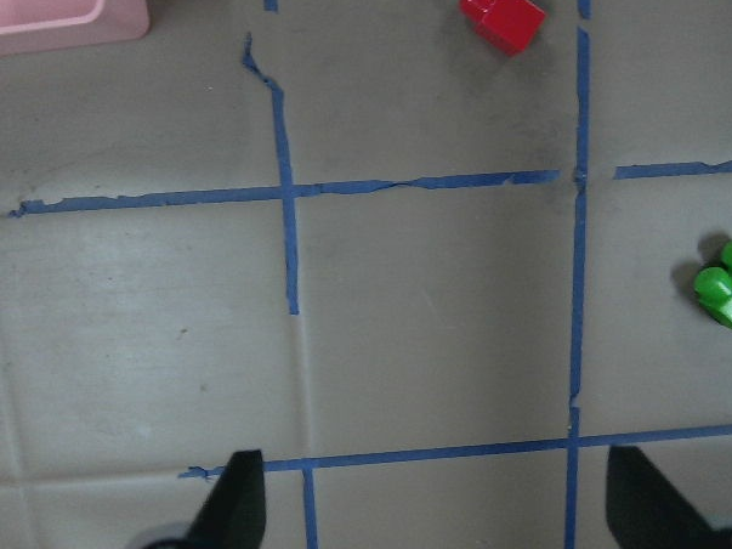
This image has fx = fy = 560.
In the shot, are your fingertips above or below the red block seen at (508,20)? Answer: below
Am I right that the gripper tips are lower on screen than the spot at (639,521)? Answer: no
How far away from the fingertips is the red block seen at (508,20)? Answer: roughly 13.3 inches
